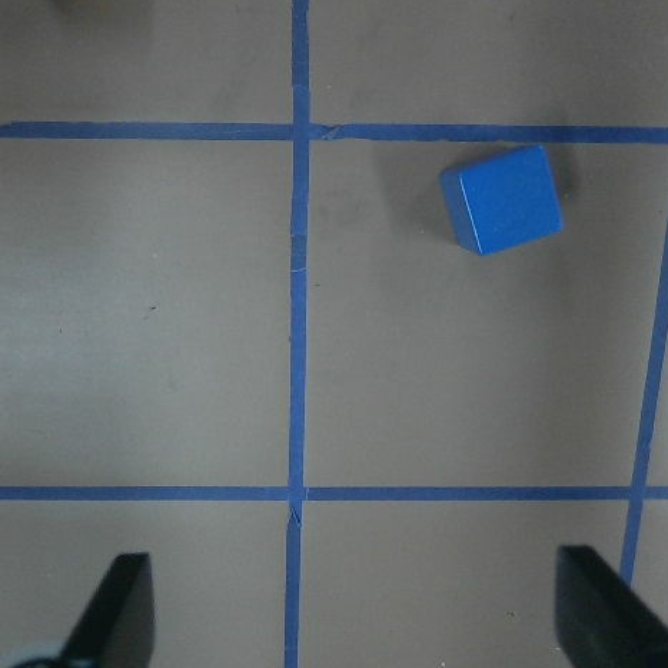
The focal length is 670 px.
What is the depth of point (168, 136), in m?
0.40
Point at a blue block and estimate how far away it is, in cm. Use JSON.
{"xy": [499, 198], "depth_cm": 36.6}
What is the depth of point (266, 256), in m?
0.42
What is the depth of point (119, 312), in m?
0.43
